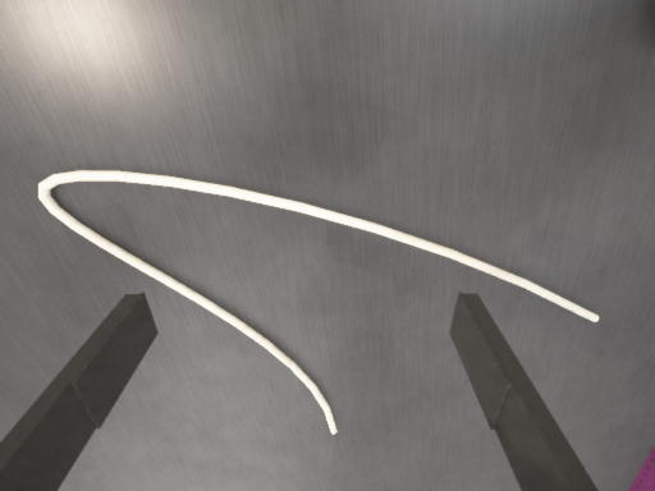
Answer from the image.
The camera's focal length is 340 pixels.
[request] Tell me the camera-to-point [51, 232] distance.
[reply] 21.1 centimetres
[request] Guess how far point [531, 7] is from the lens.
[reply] 16.0 centimetres
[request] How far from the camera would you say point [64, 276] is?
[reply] 22.7 centimetres
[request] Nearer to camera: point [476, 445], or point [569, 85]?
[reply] point [569, 85]
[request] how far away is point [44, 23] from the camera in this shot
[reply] 15.9 centimetres
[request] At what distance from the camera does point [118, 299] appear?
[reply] 23.7 centimetres
